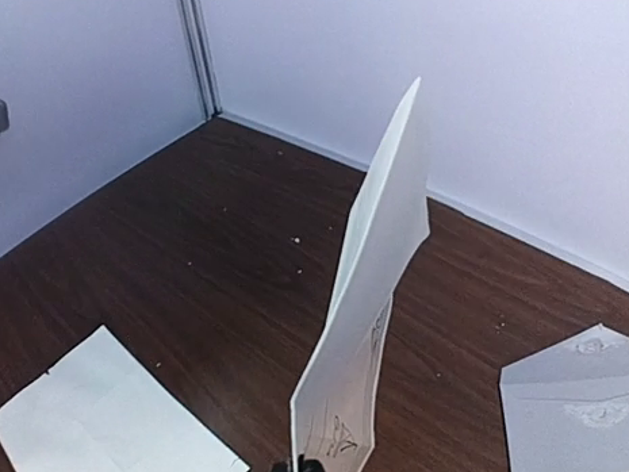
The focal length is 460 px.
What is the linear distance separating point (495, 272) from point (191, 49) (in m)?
0.679

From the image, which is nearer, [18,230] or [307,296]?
[307,296]

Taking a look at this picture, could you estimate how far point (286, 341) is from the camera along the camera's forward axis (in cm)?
48.3

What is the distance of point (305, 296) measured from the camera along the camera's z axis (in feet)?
1.726

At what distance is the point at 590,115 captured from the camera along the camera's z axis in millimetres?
445

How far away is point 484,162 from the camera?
22.82 inches

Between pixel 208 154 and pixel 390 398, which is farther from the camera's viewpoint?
pixel 208 154

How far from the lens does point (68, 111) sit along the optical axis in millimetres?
674

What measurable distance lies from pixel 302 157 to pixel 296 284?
0.270m

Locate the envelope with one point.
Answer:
[593, 409]

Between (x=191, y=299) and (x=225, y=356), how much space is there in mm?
97

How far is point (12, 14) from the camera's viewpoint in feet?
1.721

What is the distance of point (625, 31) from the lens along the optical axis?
366mm

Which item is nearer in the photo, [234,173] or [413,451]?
[413,451]

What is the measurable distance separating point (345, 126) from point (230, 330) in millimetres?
379

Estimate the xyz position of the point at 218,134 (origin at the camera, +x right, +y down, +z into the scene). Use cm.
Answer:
(-17.5, -18.7, 81.8)

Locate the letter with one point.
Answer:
(375,294)

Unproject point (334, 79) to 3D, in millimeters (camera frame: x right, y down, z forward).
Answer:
(32, -238, 671)

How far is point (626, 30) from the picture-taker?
365 millimetres
